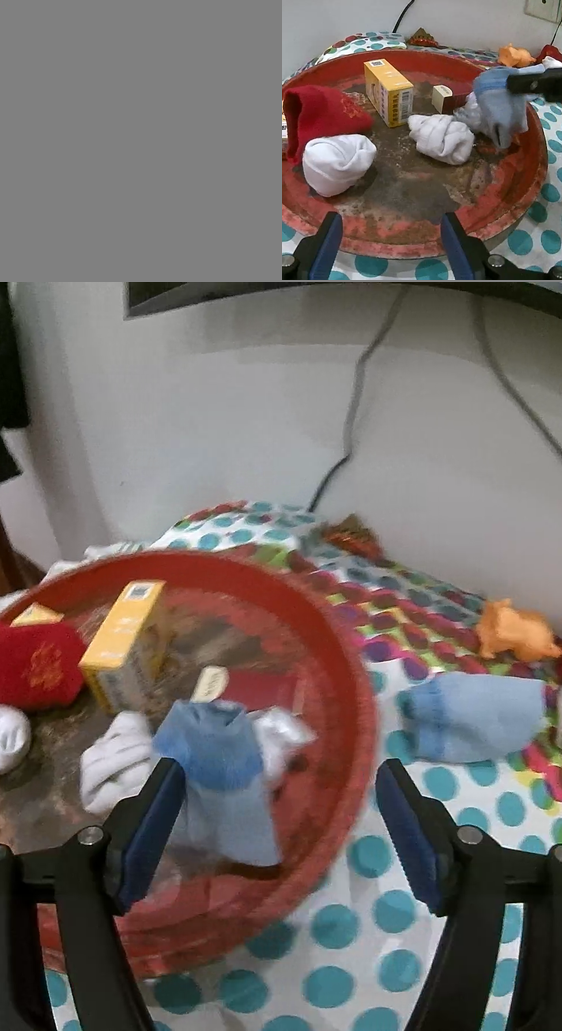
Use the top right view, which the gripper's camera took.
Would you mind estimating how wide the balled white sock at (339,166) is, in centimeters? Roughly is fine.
6 centimeters

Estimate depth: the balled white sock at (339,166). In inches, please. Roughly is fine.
7 inches

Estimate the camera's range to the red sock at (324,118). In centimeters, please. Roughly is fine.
19 centimeters

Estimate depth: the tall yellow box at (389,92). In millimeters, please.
229 millimeters

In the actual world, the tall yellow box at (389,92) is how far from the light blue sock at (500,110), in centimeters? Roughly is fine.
11 centimeters

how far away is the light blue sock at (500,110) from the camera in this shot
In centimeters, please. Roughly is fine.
19 centimeters

